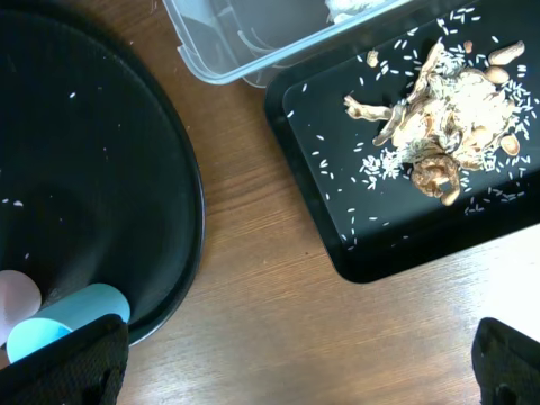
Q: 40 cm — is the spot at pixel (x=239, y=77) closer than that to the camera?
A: yes
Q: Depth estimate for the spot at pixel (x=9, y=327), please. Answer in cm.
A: 36.1 cm
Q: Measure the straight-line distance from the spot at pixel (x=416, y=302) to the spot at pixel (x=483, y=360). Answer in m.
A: 0.287 m
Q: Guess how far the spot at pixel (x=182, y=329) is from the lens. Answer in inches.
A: 15.9 in
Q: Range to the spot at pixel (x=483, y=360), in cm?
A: 8.6 cm
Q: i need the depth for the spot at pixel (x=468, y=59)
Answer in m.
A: 0.281 m
